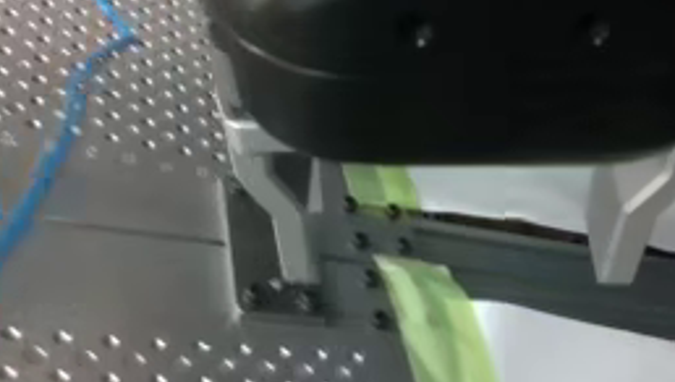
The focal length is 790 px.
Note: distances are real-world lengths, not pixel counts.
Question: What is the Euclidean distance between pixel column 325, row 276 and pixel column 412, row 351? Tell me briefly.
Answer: About 6.4 cm, straight-line.

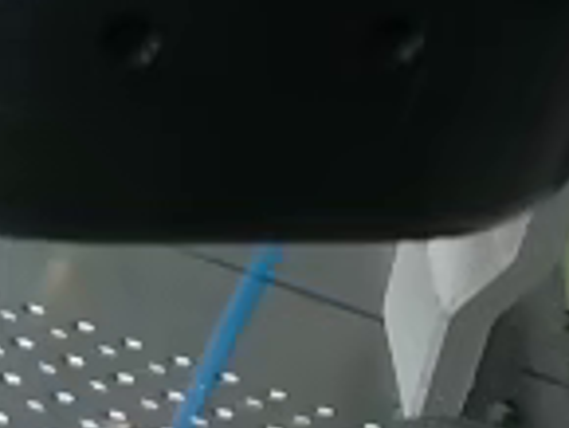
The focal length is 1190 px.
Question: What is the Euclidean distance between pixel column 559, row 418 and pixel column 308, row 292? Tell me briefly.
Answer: About 11.8 cm, straight-line.

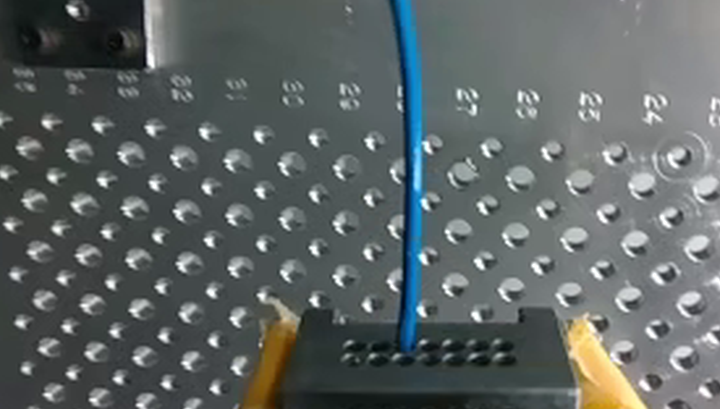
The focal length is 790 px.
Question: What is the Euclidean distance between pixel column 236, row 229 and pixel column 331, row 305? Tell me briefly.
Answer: About 4.4 cm, straight-line.

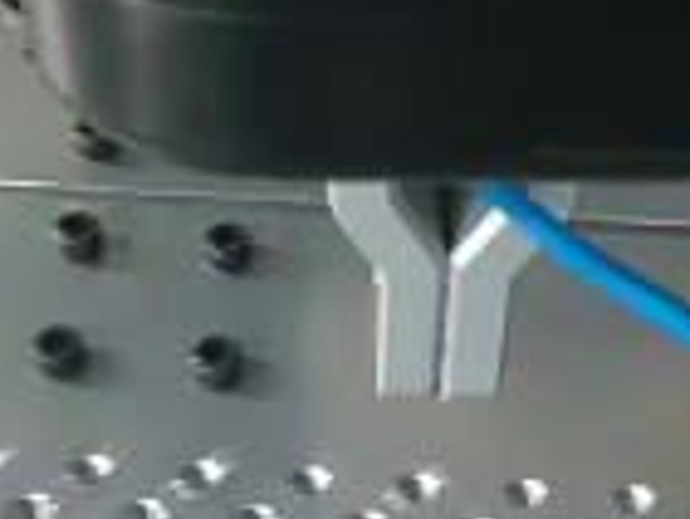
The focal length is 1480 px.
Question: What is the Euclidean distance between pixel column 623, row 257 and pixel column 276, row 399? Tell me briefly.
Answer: About 8.3 cm, straight-line.

